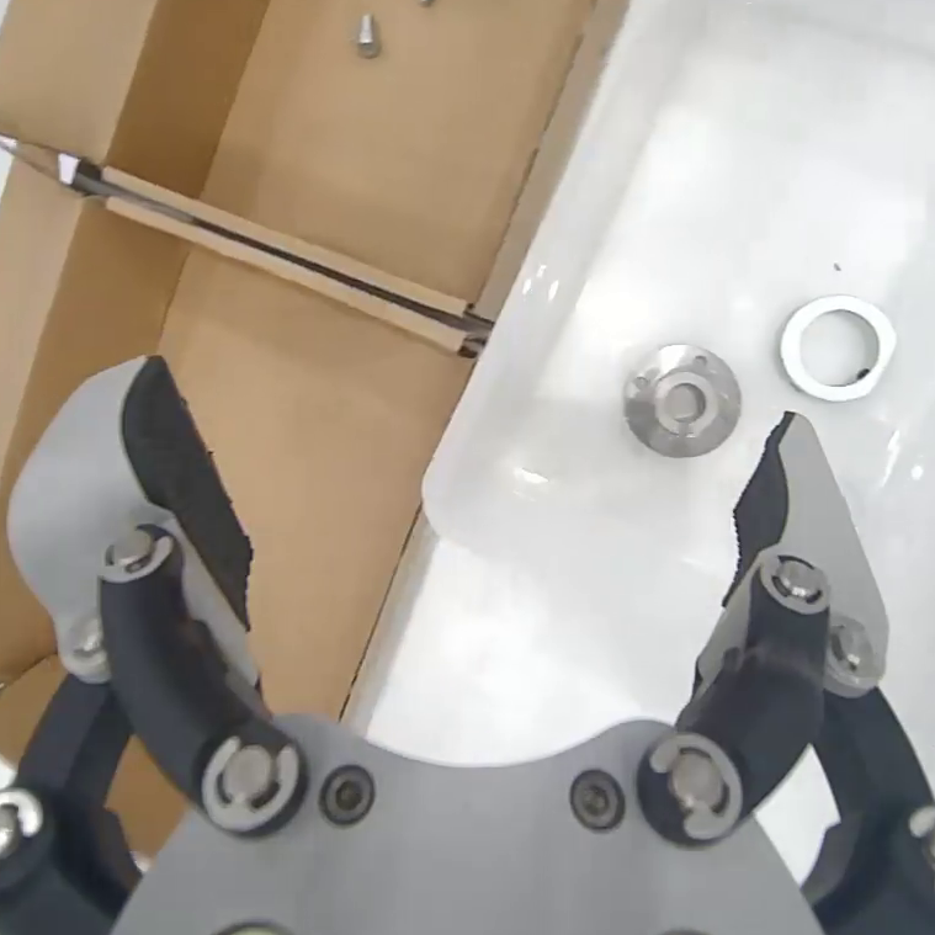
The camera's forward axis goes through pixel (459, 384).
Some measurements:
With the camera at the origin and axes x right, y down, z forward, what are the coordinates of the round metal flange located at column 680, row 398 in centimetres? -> (10.1, 0.6, 28.2)
